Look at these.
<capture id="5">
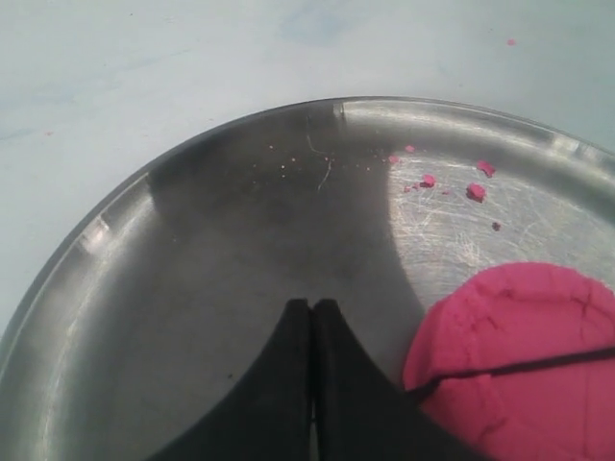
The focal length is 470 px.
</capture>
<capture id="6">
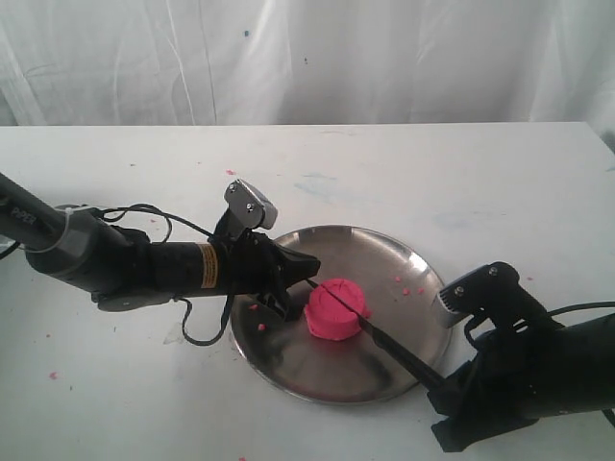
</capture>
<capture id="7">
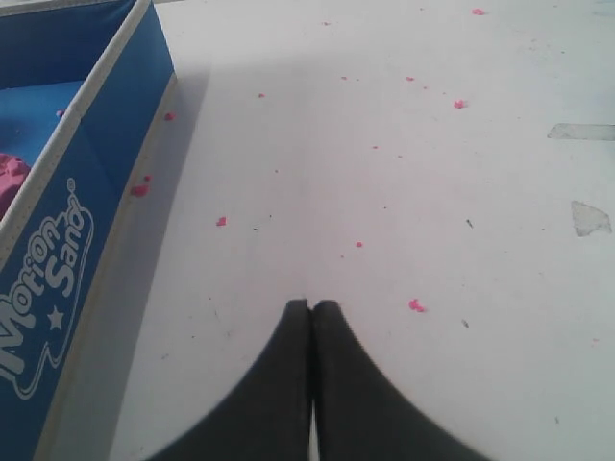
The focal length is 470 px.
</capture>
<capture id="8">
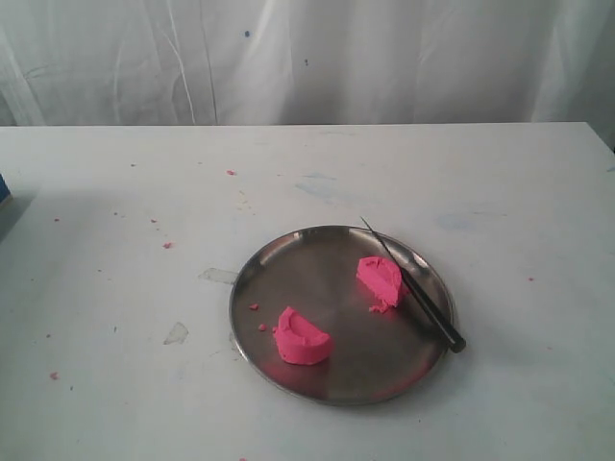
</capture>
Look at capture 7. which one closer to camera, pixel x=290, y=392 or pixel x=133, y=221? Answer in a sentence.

Between pixel x=290, y=392 and pixel x=133, y=221, the one more in the foreground is pixel x=290, y=392.

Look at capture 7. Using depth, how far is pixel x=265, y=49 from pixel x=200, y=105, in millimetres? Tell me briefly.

The 3D distance between pixel x=265, y=49 and pixel x=200, y=105 comes to 118 mm.

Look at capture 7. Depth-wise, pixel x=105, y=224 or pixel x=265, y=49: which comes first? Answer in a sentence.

Of the two, pixel x=105, y=224 and pixel x=265, y=49, the one nearest the camera is pixel x=105, y=224.

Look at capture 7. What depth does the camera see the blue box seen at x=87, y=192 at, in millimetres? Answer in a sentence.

The blue box seen at x=87, y=192 appears at a camera distance of 299 mm.

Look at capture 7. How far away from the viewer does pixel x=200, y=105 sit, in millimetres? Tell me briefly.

Pixel x=200, y=105 is at a depth of 456 mm.

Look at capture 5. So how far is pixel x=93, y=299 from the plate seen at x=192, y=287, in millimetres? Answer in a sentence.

distance from pixel x=93, y=299 to the plate seen at x=192, y=287 is roughly 30 mm

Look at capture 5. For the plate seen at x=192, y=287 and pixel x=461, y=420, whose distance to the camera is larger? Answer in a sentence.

Of the plate seen at x=192, y=287 and pixel x=461, y=420, the one with the larger depth is the plate seen at x=192, y=287.

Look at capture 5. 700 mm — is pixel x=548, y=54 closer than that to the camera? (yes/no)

Yes.

